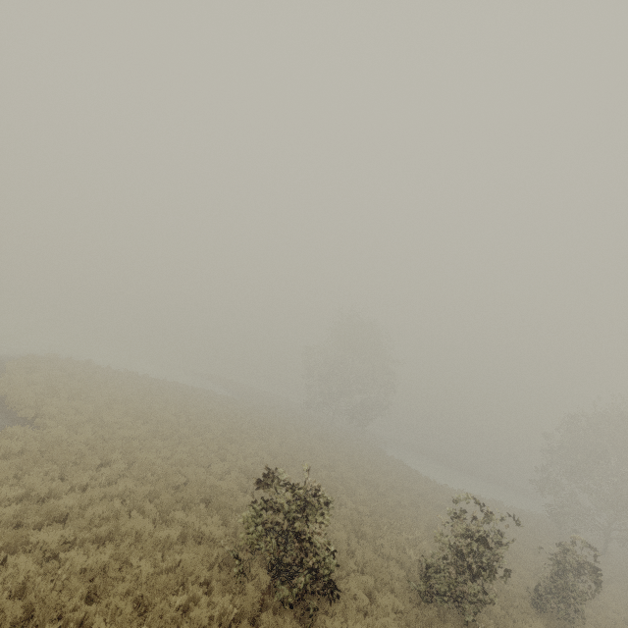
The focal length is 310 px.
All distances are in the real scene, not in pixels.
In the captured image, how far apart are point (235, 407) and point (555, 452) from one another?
111 ft

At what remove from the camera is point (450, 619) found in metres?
10.2

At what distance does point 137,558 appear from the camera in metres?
7.28

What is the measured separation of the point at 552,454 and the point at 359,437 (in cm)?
2352

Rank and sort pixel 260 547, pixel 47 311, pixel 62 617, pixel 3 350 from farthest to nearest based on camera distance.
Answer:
1. pixel 47 311
2. pixel 3 350
3. pixel 260 547
4. pixel 62 617

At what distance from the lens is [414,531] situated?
15797mm

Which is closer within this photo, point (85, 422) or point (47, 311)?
point (85, 422)

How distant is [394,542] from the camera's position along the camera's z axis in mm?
13594

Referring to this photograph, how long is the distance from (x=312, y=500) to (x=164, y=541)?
4.17 metres

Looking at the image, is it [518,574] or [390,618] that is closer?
[390,618]

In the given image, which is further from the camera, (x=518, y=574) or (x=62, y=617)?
(x=518, y=574)

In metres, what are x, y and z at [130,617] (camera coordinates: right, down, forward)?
(-3.55, 5.86, 6.06)

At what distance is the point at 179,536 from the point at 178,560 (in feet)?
5.42

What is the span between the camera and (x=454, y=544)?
10.4 m

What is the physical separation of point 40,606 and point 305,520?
17.3 feet

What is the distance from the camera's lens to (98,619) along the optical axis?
5.69 metres

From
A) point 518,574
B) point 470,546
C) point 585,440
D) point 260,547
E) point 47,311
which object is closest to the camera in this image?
point 260,547

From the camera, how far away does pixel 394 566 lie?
12.1m

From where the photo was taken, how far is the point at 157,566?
7848mm
